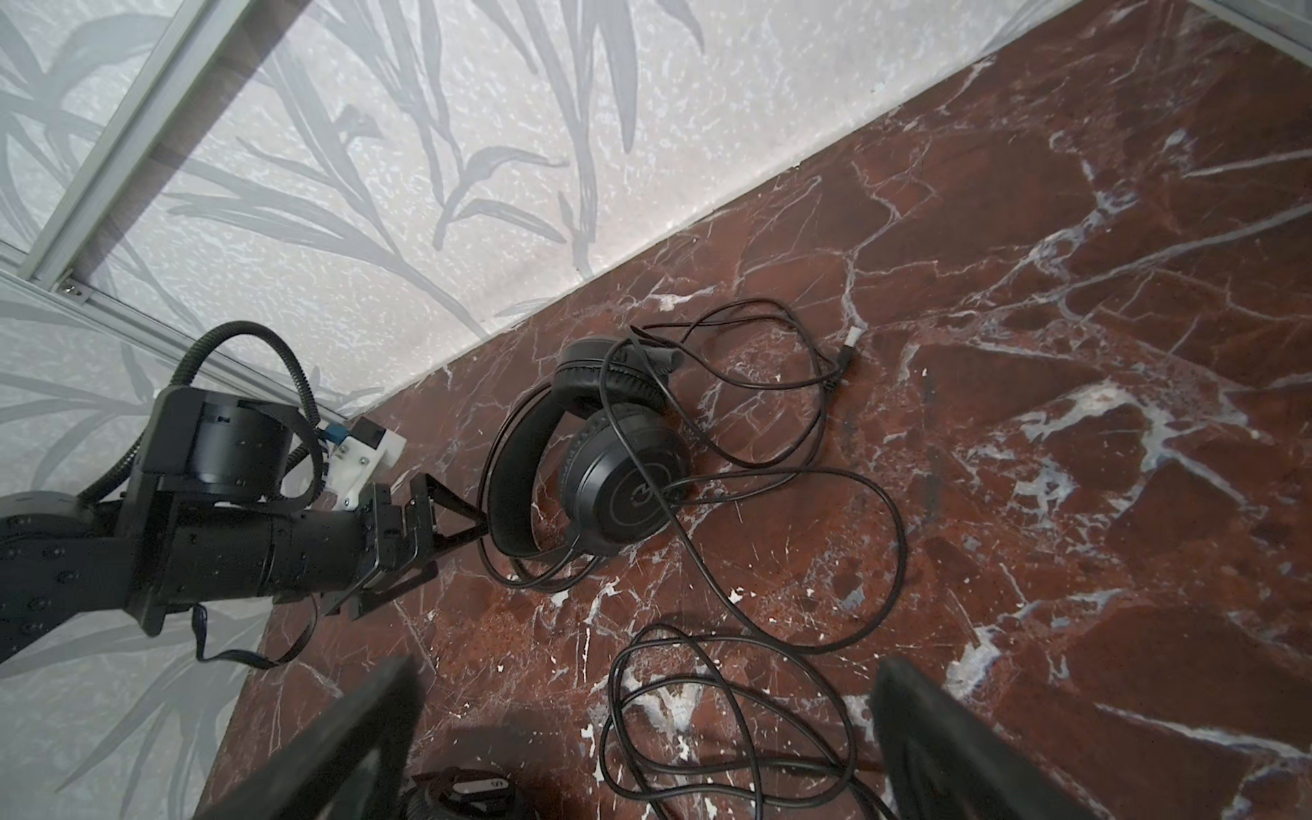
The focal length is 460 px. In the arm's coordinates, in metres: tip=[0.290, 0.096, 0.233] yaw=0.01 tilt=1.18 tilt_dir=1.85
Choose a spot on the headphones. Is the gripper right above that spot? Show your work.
Headphones: at (612, 508)
Where the gripper would land: (864, 735)
Error right in the image ~ -0.109 m
Error up in the image ~ 0.120 m
Image right, in the arm's axes = (cos(yaw), sin(yaw)) = (cos(0.01), sin(0.01)) = (1.000, 0.010)
Image up, in the arm's axes = (-sin(yaw), cos(yaw)) = (-0.010, 1.000)
Move = error right * image right + error up * image up = -0.109 * (1.000, 0.010) + 0.120 * (-0.010, 1.000) = (-0.110, 0.119) m
New position = tip + move = (0.290, 0.096) + (-0.110, 0.119) = (0.180, 0.215) m
Distance to move = sqrt((-0.110)**2 + 0.119**2) = 0.162 m
Lined up (within 0.02 m)? 0.162 >= 0.02, so no
